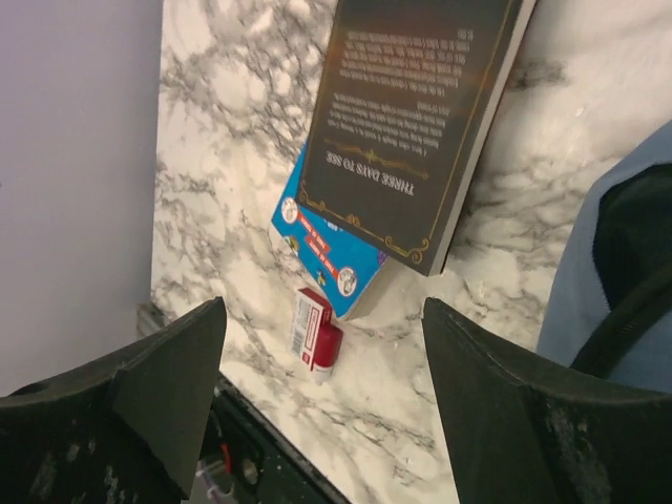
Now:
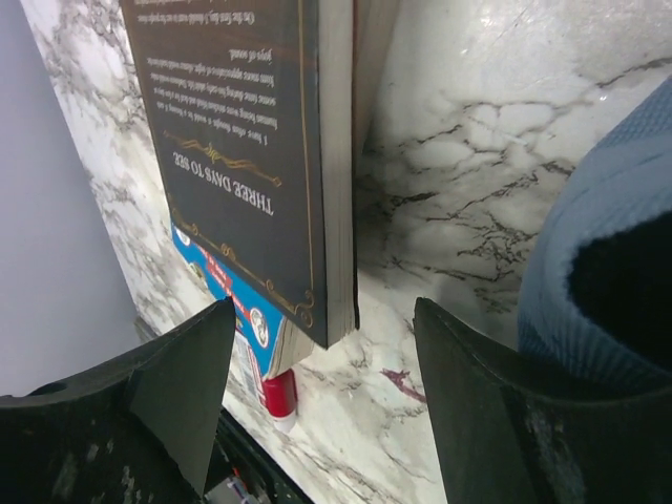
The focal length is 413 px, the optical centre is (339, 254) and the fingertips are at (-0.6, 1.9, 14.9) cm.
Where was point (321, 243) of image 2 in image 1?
[448, 210]
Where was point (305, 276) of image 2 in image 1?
[425, 231]
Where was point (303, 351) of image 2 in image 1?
[370, 305]
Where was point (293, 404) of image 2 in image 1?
[334, 361]
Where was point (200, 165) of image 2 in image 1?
[353, 162]
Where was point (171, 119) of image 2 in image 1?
[339, 132]
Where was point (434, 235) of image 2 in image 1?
[498, 225]
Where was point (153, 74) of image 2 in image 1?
[336, 104]
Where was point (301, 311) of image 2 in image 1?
[414, 253]
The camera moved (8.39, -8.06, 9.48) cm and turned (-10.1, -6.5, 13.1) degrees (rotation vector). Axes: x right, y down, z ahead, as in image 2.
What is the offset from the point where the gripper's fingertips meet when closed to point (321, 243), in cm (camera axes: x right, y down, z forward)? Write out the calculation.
Match in image 1: (448, 210)
Lens distortion: small
With the camera's turn undone = (448, 210) rotated by (10.1, 6.5, -13.1) degrees = (483, 100)
Disparity in x = 483 - 321 = 162 px
Pixels from centre = 483 - 339 = 144 px
Depth = (focal length * move right - pixels from centre * move ahead) / disparity = (413 * 8.39 - 144 * 9.48) / 162 = (3465.07 - 1365.12) / 162 = 2099.95 / 162 = 13.0 cm
Right of the camera = (x - centre x) * depth / focal length = (321 - 339) * 13.0 / 413 = -0.6 cm
Down from the camera = (y - centre y) * depth / focal length = (243 - 254) * 13.0 / 413 = -0.3 cm
From the fingertips = (right, down, depth) - fingertips = (-0.6, -0.3, 13.0) - (-0.6, 1.9, 14.9) = (0.0, -2.2, -1.9) cm
Would the fingertips close on that exact spot? no
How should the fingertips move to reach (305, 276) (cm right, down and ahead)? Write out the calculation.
Match in image 1: (425, 231)
Lens distortion: small
With the camera's turn undone = (425, 231) rotated by (10.1, 6.5, -13.1) degrees = (462, 129)
Disparity in x = 462 - 305 = 157 px
Pixels from centre = 462 - 339 = 123 px
Depth = (focal length * move right - pixels from centre * move ahead) / disparity = (413 * 8.39 - 123 * 9.48) / 157 = (3465.07 - 1166.04) / 157 = 2299.03 / 157 = 14.6 cm
Right of the camera = (x - centre x) * depth / focal length = (305 - 339) * 14.6 / 413 = -1.2 cm
Down from the camera = (y - centre y) * depth / focal length = (276 - 254) * 14.6 / 413 = 0.8 cm
From the fingertips = (right, down, depth) - fingertips = (-1.2, 0.8, 14.6) - (-0.6, 1.9, 14.9) = (-0.6, -1.1, -0.3) cm
Would the fingertips close on that exact spot? maybe
